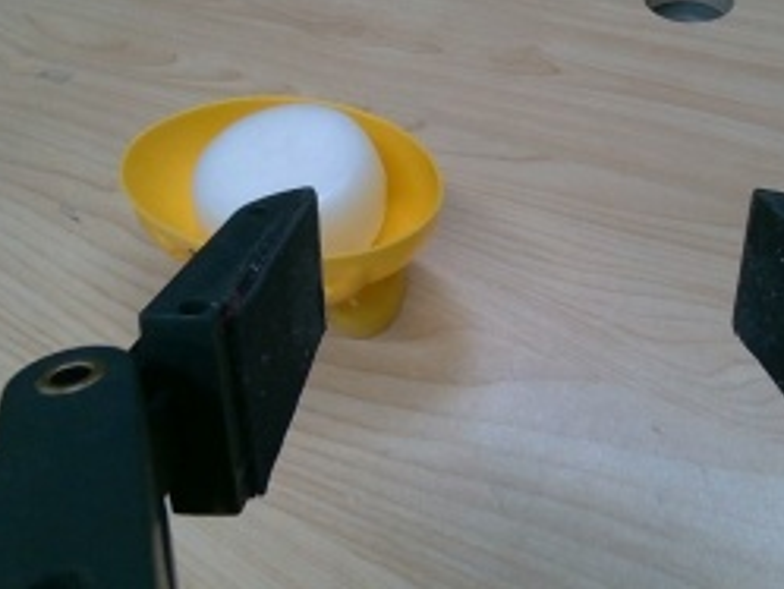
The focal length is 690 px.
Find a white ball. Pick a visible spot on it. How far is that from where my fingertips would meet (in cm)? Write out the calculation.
Where the fingertips would meet: at (528, 250), depth ≈ 11.2 cm
White ball: at (297, 146), depth ≈ 23.4 cm
Forward = object depth - fingertip depth = 23.4 - 11.2 = 12.2 cm
Right of the fingertips ≈ -6.9 cm
Down from the fingertips ≈ -2.8 cm
Total distance = √(forward² + right² + down²) = √(12.2² + (-6.9)² + (-2.8)²) = 14.3 cm
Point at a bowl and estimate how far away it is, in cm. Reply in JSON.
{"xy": [360, 275], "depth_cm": 22.3}
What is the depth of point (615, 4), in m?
0.393
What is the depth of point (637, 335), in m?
0.249
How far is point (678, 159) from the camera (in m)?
0.307
